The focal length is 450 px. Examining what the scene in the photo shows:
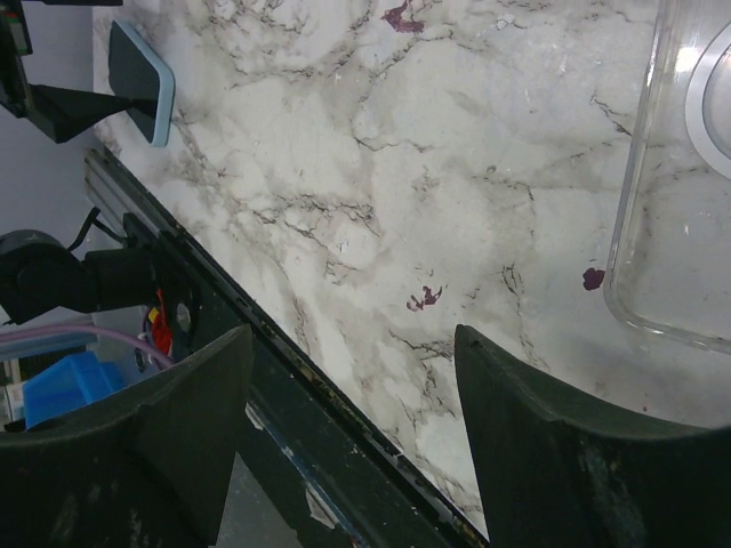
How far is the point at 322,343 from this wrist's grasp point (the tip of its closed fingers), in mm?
146

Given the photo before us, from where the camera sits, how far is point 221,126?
34.8 centimetres

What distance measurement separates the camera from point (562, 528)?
68 mm

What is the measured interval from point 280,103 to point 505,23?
159mm

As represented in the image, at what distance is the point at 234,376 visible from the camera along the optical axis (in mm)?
129

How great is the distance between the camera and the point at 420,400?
236 millimetres

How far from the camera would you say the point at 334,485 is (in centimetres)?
30.6

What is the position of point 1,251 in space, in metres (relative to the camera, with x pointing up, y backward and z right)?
(0.022, -0.376, -0.313)

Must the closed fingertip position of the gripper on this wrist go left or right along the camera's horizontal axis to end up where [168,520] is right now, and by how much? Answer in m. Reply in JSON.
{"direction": "left", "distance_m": 0.033}

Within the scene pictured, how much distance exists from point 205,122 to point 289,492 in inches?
11.99

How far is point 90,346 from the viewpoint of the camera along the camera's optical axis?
0.75 m

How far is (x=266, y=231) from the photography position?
1.054 ft

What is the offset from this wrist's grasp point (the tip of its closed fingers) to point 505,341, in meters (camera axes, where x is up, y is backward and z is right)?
(-0.009, -0.045, 0.065)

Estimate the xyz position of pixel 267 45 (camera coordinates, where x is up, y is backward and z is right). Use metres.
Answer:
(0.151, -0.289, -0.066)

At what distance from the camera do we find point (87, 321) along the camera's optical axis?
0.75 metres

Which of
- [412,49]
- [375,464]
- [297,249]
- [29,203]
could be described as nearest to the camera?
[412,49]

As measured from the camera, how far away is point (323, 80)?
0.26m

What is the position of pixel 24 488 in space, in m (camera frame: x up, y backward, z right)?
(-0.025, -0.053, -0.041)

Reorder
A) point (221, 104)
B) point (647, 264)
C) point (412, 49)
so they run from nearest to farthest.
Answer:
1. point (647, 264)
2. point (412, 49)
3. point (221, 104)

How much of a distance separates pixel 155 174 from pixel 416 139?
34.9cm

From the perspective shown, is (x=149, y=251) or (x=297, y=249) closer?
(x=297, y=249)

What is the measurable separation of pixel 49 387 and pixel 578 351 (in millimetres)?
733

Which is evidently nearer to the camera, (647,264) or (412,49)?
(647,264)

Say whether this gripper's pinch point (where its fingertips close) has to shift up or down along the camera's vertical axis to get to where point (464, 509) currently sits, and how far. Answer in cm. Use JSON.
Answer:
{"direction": "down", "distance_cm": 9.8}

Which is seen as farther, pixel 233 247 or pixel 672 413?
pixel 233 247

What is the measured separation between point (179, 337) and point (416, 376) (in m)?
0.31

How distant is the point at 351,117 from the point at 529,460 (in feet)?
0.68
